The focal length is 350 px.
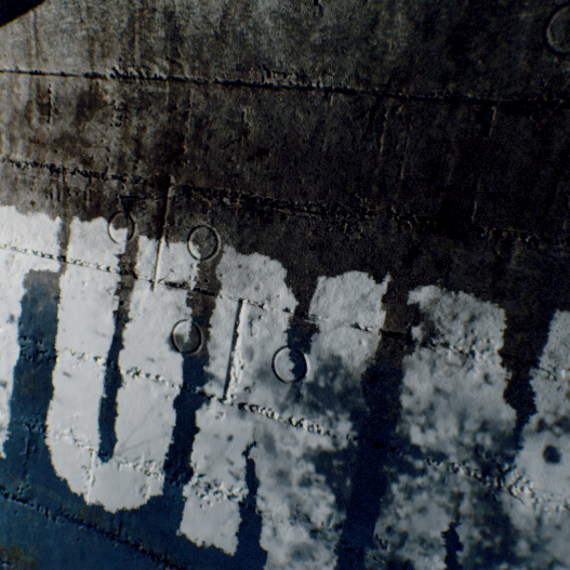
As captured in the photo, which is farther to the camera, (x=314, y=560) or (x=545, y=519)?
(x=314, y=560)

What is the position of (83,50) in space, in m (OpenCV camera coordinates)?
(-0.70, -0.83, 1.20)

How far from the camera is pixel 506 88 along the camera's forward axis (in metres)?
0.84

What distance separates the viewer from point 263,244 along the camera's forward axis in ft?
3.60

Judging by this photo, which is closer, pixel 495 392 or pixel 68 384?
pixel 495 392

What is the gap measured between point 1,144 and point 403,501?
1.92m

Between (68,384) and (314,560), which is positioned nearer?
(314,560)

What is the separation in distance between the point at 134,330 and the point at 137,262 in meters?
0.24

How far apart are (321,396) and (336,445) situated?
15cm

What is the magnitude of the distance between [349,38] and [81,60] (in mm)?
955

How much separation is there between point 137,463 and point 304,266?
3.08 feet

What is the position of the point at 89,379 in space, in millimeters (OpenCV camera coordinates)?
(-721, 344, 1347)

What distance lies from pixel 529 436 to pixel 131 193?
143 centimetres

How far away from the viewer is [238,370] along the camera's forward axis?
116cm

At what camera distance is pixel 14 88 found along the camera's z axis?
1.33 metres

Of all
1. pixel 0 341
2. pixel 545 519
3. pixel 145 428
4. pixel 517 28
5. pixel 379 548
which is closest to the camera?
pixel 517 28

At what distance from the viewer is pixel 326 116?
39.1 inches

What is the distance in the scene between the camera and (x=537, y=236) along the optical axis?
2.85 feet

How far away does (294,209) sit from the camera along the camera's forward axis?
1057 mm

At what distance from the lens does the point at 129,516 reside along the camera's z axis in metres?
1.34

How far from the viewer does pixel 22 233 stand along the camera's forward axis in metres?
1.39

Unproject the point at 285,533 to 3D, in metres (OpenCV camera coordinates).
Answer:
(0.00, 0.79, 1.16)

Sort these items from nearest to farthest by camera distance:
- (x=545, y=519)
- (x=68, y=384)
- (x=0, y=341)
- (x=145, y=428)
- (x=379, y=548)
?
1. (x=545, y=519)
2. (x=379, y=548)
3. (x=145, y=428)
4. (x=68, y=384)
5. (x=0, y=341)
